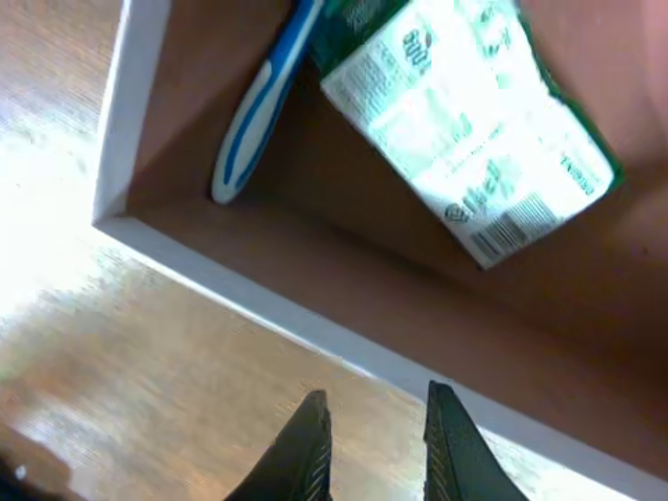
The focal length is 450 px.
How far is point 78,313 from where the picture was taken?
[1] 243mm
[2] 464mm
1
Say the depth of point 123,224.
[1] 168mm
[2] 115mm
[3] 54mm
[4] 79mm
2
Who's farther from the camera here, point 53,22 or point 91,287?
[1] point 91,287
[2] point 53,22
1
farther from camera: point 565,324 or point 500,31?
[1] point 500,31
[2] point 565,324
2
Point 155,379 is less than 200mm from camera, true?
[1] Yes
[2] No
2
